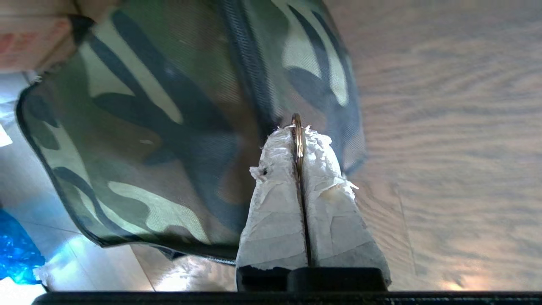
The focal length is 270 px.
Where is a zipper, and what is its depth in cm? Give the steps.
Location: (249, 65)
Opposite edges: (238, 74), (264, 65)
Apparent size = sqrt((264 - 238)**2 + (74 - 65)**2) = 28 px
True size ~ 1.5 cm
Depth = focal length * true size / apparent size = 270 * 1.5 / 28 = 14.5 cm
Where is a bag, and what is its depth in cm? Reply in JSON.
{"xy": [191, 74], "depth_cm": 16.3}
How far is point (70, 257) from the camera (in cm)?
110.8
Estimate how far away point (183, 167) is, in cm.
20.3
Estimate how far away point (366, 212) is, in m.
0.319
